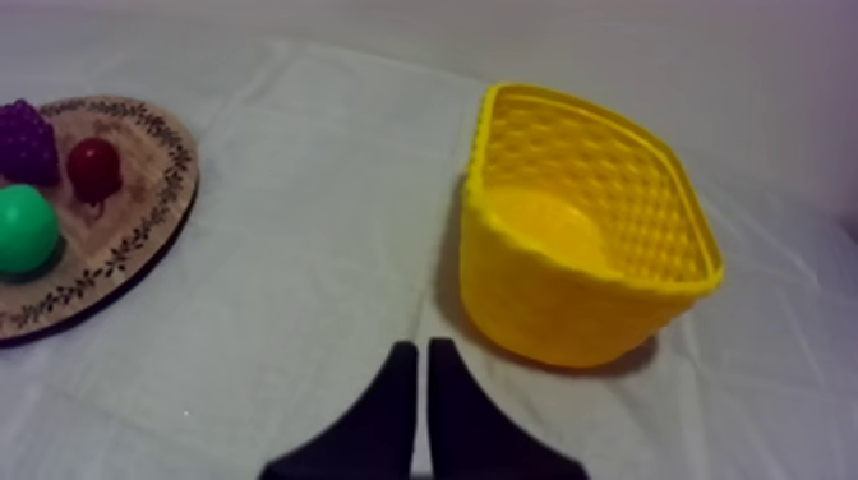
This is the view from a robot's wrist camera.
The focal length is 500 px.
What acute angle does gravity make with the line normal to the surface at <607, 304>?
roughly 85°
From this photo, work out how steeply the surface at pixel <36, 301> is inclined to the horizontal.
roughly 7°
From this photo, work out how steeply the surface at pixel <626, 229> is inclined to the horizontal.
roughly 74°
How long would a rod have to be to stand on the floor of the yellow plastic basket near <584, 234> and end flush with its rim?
roughly 103mm
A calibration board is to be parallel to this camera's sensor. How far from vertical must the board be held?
roughly 43°
